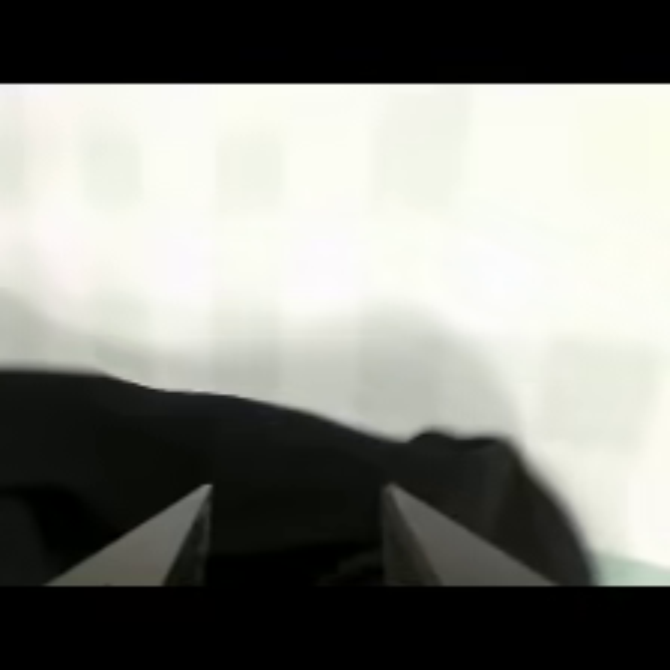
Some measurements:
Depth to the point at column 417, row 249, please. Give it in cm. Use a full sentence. Looking through the camera, the point at column 417, row 249 is about 28.4 centimeters away.
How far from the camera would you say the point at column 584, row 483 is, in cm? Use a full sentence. Measured from the camera, the point at column 584, row 483 is 27.2 centimeters away.
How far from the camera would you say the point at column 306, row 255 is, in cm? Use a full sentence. From the viewpoint of this photo, the point at column 306, row 255 is 30.9 centimeters away.
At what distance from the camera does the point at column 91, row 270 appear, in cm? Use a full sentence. The point at column 91, row 270 has a depth from the camera of 37.4 centimeters.
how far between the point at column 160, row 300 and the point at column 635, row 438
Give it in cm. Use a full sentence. In the real scene, the point at column 160, row 300 and the point at column 635, row 438 are separated by 22.9 centimeters, point to point.
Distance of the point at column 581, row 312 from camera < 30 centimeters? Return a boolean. True
